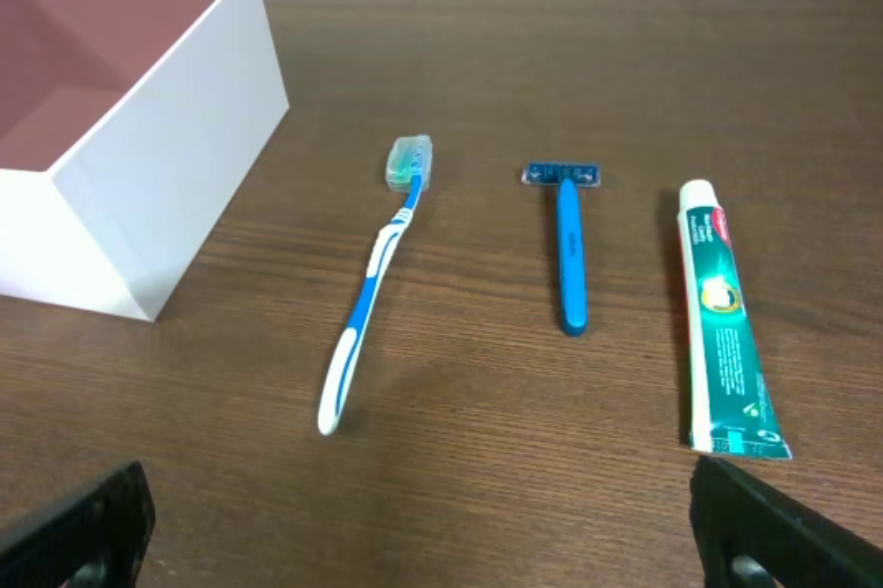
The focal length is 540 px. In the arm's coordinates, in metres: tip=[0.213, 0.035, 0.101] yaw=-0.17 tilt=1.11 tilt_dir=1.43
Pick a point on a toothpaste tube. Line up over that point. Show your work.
Toothpaste tube: at (725, 322)
Spot straight below the gripper: below the image
Offset right in the image: about 0.131 m
Offset up in the image: about 0.103 m
Image right, in the arm's axes = (cos(yaw), sin(yaw)) = (cos(-0.17), sin(-0.17)) = (0.986, -0.169)
Image up, in the arm's axes = (-sin(yaw), cos(yaw)) = (0.169, 0.986)
Move = offset right * image right + offset up * image up = 0.131 * (0.986, -0.169) + 0.103 * (0.169, 0.986) = (0.147, 0.079) m
Target = tip + move = (0.213, 0.035) + (0.147, 0.079) = (0.360, 0.114) m
Length of the move = sqrt(0.147^2 + 0.079^2) = 0.167 m
Lined up before moving (within 0.02 m)? 0.167 >= 0.02, so no
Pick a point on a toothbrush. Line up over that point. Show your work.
Toothbrush: at (375, 286)
Spot straight below the gripper: below the image
Offset right in the image: about -0.023 m
Offset up in the image: about 0.138 m
Image right, in the arm's axes = (cos(yaw), sin(yaw)) = (cos(-0.17), sin(-0.17)) = (0.986, -0.169)
Image up, in the arm's axes = (-sin(yaw), cos(yaw)) = (0.169, 0.986)
Move = offset right * image right + offset up * image up = -0.023 * (0.986, -0.169) + 0.138 * (0.169, 0.986) = (0.001, 0.140) m
Target = tip + move = (0.213, 0.035) + (0.001, 0.140) = (0.214, 0.175) m
Length of the move = sqrt(0.001^2 + 0.140^2) = 0.140 m
Lined up before moving (within 0.02 m)? 0.140 >= 0.02, so no
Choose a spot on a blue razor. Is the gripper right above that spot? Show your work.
Blue razor: at (570, 248)
Spot straight below the gripper: below the image
Offset right in the image: about 0.075 m
Offset up in the image: about 0.156 m
Image right, in the arm's axes = (cos(yaw), sin(yaw)) = (cos(-0.17), sin(-0.17)) = (0.986, -0.169)
Image up, in the arm's axes = (-sin(yaw), cos(yaw)) = (0.169, 0.986)
Move = offset right * image right + offset up * image up = 0.075 * (0.986, -0.169) + 0.156 * (0.169, 0.986) = (0.100, 0.141) m
Target = tip + move = (0.213, 0.035) + (0.100, 0.141) = (0.313, 0.176) m
Length of the move = sqrt(0.100^2 + 0.141^2) = 0.173 m
Lined up (within 0.02 m)? 0.173 >= 0.02, so no
